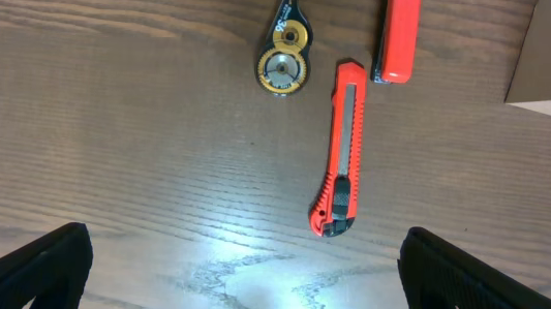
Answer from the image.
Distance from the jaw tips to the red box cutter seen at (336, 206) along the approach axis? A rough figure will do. 15 centimeters.
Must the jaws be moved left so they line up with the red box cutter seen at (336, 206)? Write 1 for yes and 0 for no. 0
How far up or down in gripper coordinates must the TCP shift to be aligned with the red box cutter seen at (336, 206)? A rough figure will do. Down by 11 centimeters.
